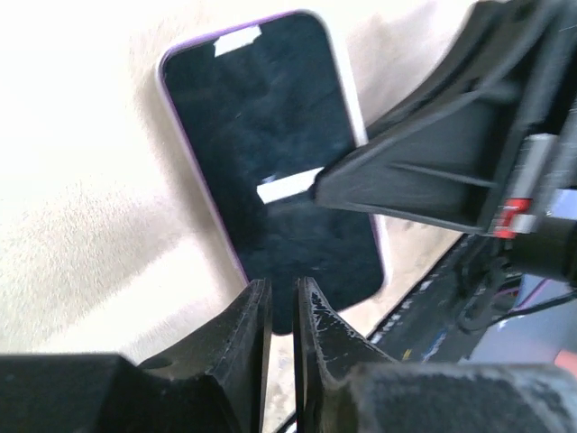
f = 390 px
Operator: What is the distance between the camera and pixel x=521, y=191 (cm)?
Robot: about 16.5cm
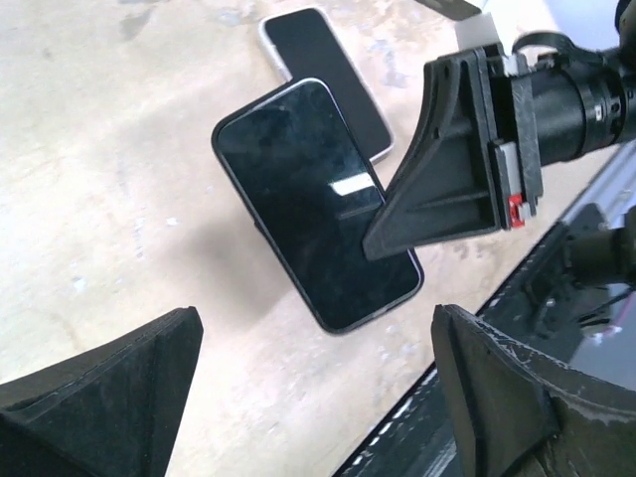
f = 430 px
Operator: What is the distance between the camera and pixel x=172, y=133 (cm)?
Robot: about 32.2cm
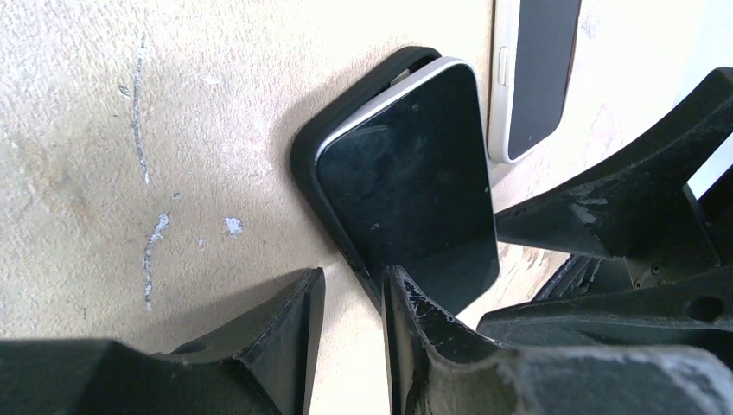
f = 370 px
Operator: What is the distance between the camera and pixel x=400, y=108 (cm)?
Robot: about 12.8cm
